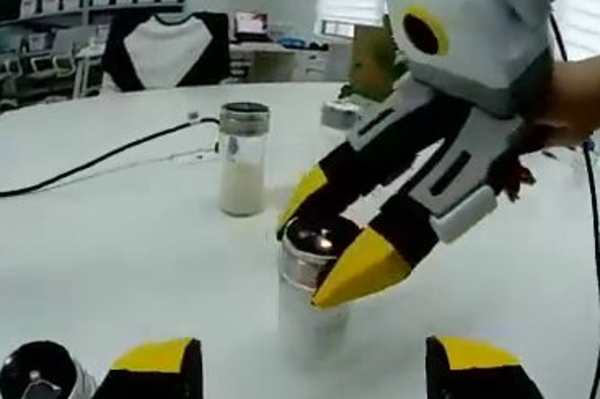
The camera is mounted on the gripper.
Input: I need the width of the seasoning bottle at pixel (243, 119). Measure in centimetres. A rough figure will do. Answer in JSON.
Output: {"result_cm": 5}
